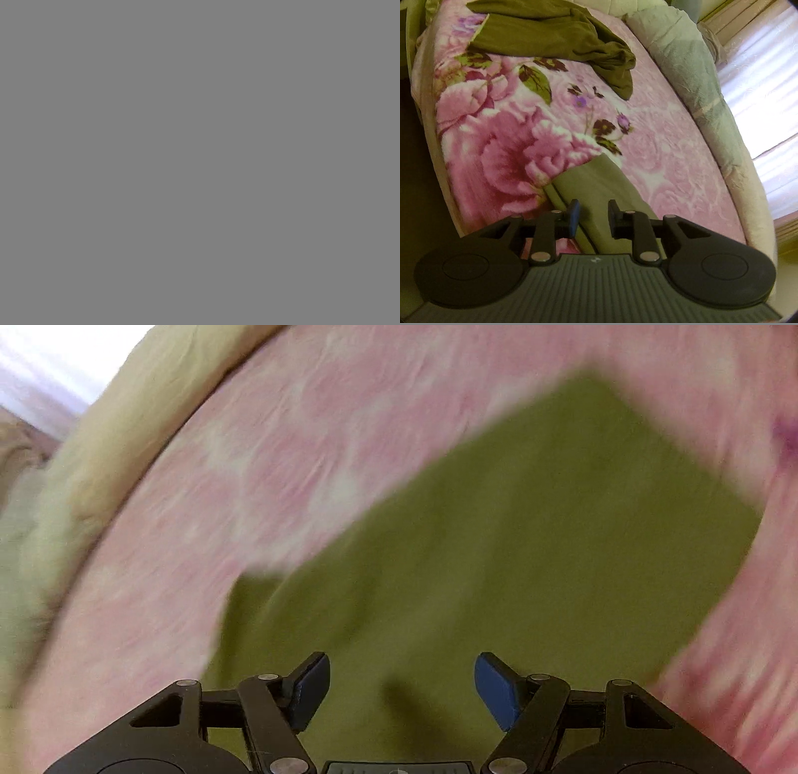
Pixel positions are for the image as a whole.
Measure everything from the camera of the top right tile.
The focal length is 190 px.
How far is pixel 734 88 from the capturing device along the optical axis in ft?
4.080

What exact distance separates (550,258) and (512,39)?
324 mm

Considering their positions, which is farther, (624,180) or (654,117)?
(654,117)

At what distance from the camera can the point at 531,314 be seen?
0.036 metres

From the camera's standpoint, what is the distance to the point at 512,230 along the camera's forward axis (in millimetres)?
80

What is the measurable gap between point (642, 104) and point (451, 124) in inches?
15.04

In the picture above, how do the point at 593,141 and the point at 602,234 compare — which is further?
the point at 593,141

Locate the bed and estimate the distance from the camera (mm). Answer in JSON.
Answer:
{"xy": [661, 154], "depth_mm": 369}

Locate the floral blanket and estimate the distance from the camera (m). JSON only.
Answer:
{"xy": [507, 154], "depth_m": 0.182}

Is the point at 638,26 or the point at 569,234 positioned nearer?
the point at 569,234

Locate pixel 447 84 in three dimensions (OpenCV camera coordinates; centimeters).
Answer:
(-17.9, -9.6, 15.8)

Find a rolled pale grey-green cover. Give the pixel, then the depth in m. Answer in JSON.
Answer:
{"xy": [694, 74], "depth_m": 0.599}

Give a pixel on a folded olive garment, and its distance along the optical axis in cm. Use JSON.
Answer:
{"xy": [599, 183], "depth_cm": 21.0}

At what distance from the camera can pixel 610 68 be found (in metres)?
0.346

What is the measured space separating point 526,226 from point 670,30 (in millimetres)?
886

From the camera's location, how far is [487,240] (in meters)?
0.066

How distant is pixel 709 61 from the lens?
2.231 ft

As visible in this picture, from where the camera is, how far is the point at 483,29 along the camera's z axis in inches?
8.36

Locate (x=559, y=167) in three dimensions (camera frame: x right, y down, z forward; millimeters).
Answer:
(-42, 4, 214)

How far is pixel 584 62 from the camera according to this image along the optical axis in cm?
34.6

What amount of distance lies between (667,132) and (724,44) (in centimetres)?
153.6
